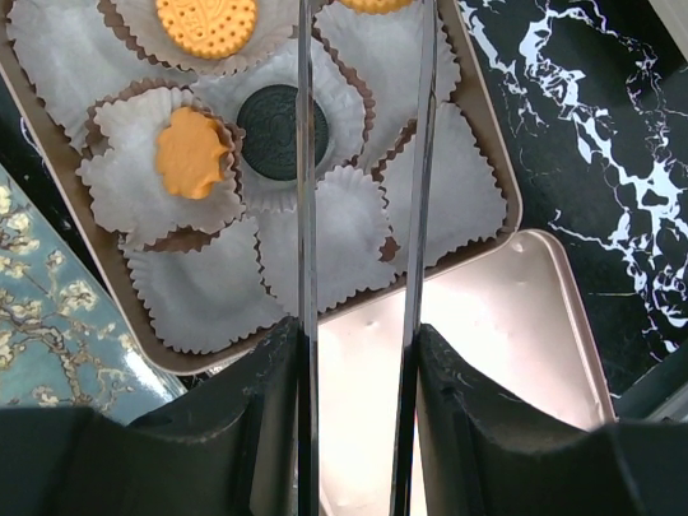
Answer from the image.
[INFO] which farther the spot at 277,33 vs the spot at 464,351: spot at 464,351
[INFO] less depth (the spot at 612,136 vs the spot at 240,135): spot at 240,135
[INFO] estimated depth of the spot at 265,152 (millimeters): 251
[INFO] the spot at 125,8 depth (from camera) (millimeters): 229
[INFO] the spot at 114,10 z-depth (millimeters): 225
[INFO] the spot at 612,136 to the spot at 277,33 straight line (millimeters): 195
